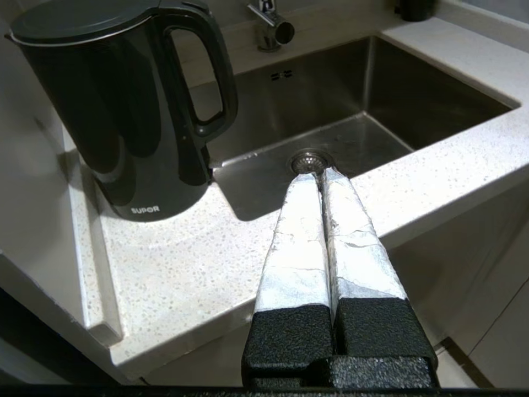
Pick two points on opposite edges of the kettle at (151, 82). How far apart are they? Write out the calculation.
Real span ~ 18.6 cm
Edge pixels: (69, 133), (222, 39)
Span in the image = sqrt((222 - 69)**2 + (133 - 39)**2) = 180 px
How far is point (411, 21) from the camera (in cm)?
83.3
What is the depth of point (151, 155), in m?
0.396
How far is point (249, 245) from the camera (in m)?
0.413
